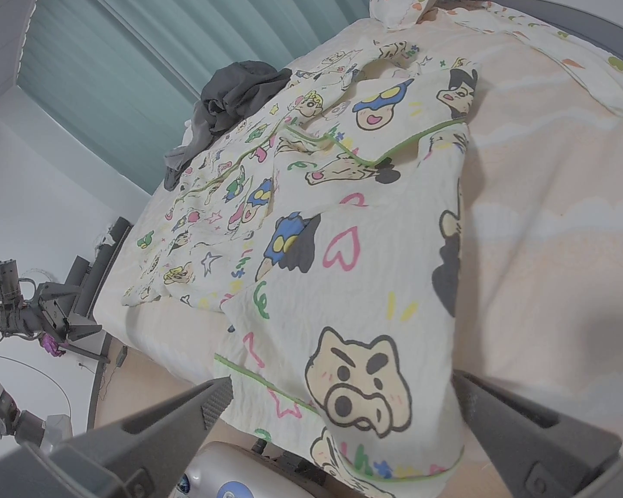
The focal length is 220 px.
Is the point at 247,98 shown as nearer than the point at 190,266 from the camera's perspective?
No

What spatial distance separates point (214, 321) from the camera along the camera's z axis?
0.16 metres

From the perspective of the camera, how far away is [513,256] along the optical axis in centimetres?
6.8

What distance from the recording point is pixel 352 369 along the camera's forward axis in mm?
79

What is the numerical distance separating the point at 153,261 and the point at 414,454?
0.47 metres

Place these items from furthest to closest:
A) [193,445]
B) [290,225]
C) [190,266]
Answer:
[190,266] → [290,225] → [193,445]

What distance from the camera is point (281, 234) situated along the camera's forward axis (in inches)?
5.70

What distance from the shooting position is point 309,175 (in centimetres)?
15.5

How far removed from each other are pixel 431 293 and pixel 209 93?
0.74 m

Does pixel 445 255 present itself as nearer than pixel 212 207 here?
Yes

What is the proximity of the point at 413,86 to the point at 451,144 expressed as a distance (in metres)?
0.07

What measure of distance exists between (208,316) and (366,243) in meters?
0.14

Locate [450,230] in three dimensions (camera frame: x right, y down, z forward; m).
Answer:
(0.052, -0.008, 0.074)

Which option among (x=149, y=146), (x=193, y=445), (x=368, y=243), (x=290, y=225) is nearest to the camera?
(x=193, y=445)

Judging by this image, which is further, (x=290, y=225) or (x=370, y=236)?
(x=290, y=225)

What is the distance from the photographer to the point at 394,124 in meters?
0.13

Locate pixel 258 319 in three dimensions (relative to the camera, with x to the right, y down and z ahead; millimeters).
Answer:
(-32, 41, 128)

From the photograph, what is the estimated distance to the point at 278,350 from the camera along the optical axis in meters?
0.11

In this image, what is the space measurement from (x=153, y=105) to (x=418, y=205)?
234.8 centimetres

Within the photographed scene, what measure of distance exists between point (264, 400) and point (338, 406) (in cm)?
5.6

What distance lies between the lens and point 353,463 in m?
0.07

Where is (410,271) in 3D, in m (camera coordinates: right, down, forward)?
(0.036, 0.008, 0.077)

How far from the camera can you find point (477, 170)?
9.6 cm
